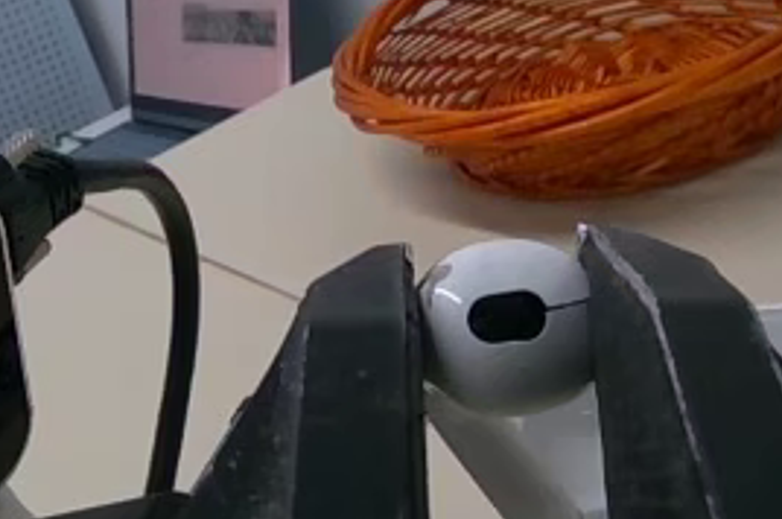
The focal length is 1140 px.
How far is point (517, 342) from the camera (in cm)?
9.6
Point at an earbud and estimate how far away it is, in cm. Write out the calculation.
Location: (506, 301)
Edge pixels: (502, 240), (510, 415)
Size in the image = √((510 - 502)² + (415 - 240)²) = 175 px
Actual size ≈ 1.5 cm
Distance = focal length × actual size / size in the image = 1140 × 1.5 / 175 = 9.8 cm
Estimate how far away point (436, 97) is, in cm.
63.6
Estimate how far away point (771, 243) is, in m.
0.45
